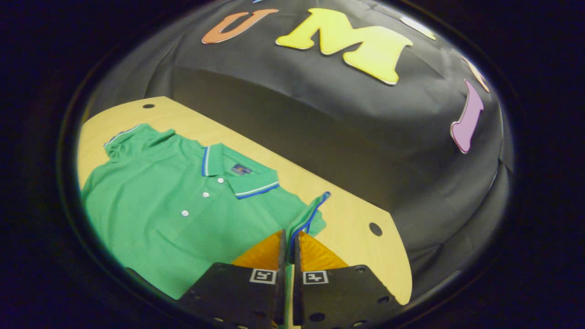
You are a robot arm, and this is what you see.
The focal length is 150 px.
Query: camera distance: point (180, 164) less than point (304, 178)?
Result: Yes
Query: Is point (271, 236) farther from the camera than point (337, 250), or is it the other way around?
Result: Point (337, 250)
Query: Checking: how far is point (241, 199) from my camera right now?
Result: 0.214 metres
Query: camera to point (190, 98) distance pls
Result: 0.362 metres
